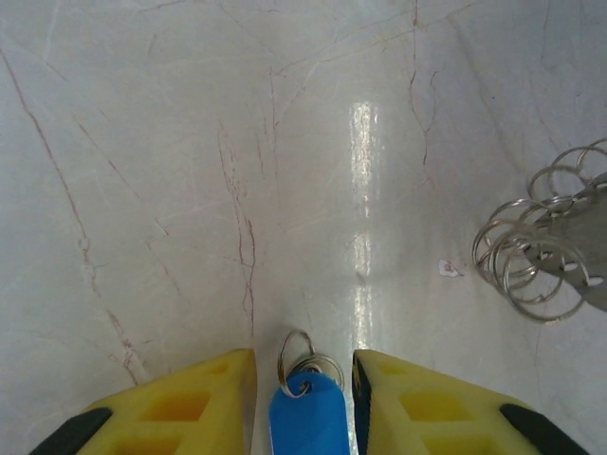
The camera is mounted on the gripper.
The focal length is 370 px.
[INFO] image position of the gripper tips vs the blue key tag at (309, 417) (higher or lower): higher
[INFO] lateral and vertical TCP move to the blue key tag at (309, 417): right by 0.1 cm; down by 1.3 cm
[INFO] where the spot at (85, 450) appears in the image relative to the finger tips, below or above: below
